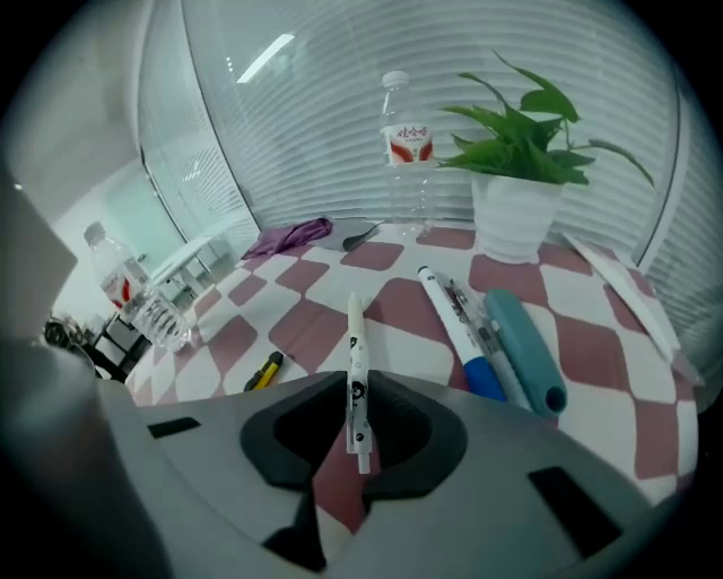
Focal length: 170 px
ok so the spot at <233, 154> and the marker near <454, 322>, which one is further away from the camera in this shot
the spot at <233, 154>
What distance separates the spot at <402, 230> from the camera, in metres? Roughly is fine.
roughly 0.27 metres
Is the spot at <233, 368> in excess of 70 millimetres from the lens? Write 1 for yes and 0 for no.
1
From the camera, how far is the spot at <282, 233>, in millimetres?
roughly 360 millimetres
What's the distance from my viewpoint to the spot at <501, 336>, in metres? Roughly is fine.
roughly 0.10 metres
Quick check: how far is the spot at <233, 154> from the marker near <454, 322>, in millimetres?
roughly 759 millimetres
